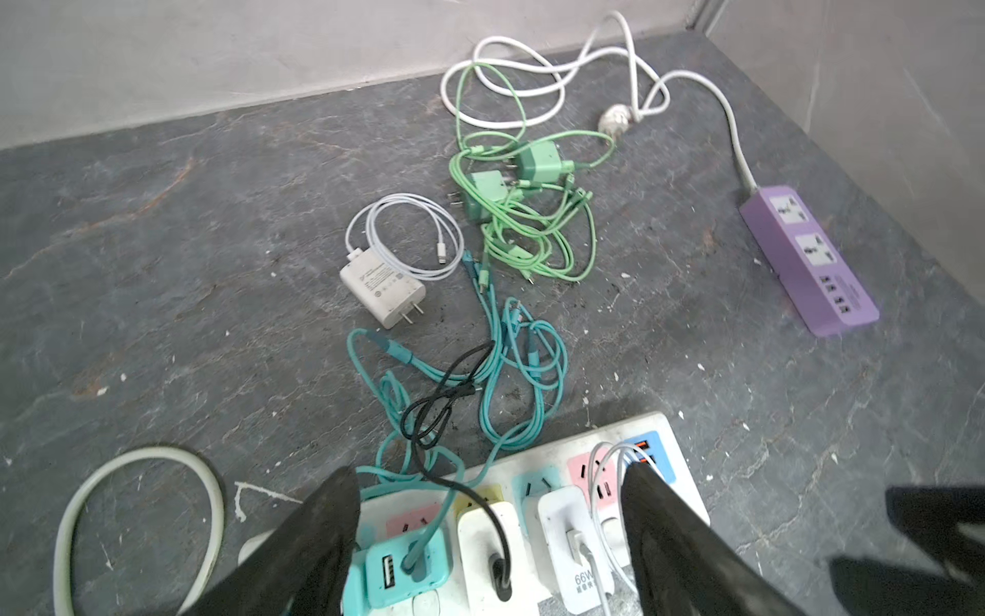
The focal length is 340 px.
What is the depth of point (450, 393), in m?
0.255
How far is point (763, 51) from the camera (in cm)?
55.9
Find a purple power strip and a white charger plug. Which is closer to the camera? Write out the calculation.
Purple power strip: at (832, 302), depth ≈ 33.3 cm
White charger plug: at (388, 291), depth ≈ 29.1 cm
Depths: 29.1 < 33.3
Closer: white charger plug
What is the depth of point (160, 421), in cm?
25.5
